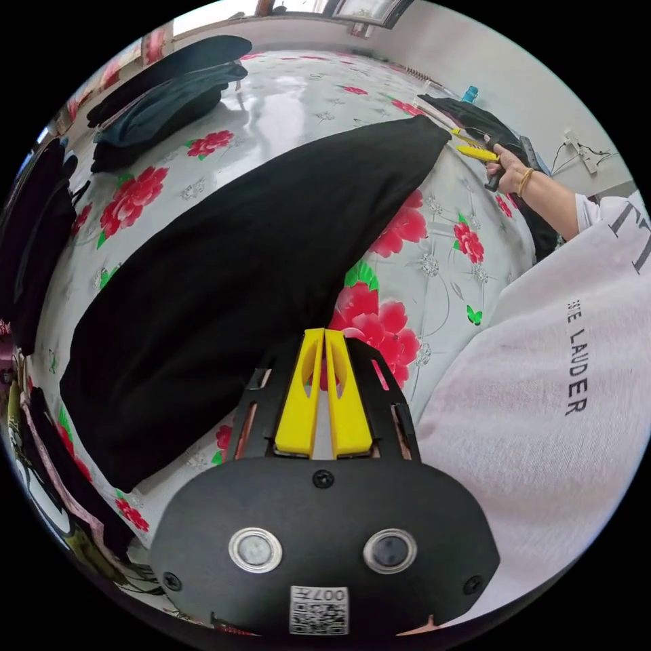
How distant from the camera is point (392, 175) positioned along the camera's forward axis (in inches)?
8.14

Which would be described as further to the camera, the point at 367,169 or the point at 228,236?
the point at 367,169

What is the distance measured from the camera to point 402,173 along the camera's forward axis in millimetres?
211

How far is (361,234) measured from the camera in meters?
0.193

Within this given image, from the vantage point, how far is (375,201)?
0.651 feet

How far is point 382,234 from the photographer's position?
20.2 centimetres

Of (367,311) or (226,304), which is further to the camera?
(367,311)

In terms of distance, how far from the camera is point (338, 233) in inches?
7.37

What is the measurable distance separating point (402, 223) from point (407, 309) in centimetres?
11.3

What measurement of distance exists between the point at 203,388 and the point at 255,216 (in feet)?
0.583

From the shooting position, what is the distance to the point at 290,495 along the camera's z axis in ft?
0.135

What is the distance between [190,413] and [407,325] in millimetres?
241

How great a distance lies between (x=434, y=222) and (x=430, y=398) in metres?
0.237

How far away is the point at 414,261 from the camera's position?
20.9cm

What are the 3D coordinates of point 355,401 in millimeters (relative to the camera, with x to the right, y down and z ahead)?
(12, 29, 77)

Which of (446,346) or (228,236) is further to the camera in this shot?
(446,346)

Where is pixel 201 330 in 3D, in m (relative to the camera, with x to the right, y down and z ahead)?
(-0.116, 0.000, 0.156)

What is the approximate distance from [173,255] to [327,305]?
170 millimetres

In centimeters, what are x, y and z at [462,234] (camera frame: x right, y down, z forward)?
(21.4, -15.1, 23.3)

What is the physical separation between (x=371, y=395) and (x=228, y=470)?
63mm

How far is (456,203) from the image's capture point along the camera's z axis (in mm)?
240
